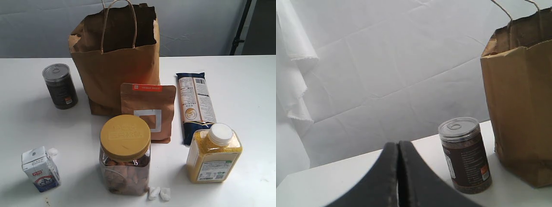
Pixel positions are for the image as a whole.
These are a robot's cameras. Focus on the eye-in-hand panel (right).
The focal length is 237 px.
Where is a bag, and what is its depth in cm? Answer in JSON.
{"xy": [520, 101], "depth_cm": 34.3}
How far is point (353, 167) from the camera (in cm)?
64.4
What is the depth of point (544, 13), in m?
0.389
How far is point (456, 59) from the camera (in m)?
0.808
